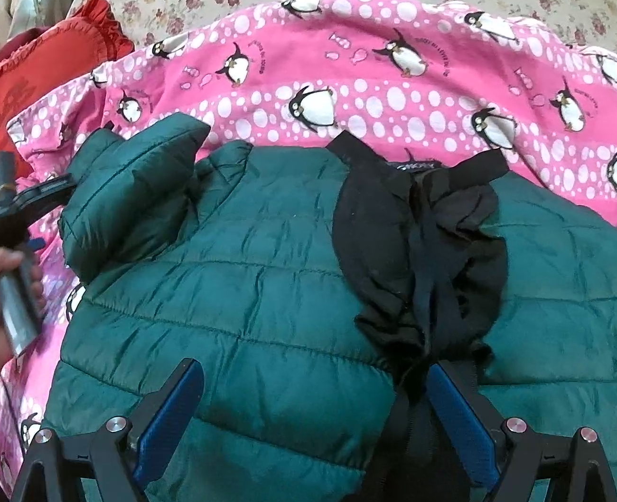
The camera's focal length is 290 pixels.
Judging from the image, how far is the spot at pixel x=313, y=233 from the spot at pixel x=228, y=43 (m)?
0.278 m or so.
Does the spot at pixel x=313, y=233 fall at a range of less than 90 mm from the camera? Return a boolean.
false
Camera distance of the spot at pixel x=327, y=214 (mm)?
Roughly 212 mm from the viewpoint.
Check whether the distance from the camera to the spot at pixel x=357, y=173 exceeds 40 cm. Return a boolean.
false
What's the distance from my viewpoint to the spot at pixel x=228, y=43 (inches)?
I'd say 11.2 in.
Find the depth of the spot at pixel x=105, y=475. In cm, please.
Maybe 4.1 cm.
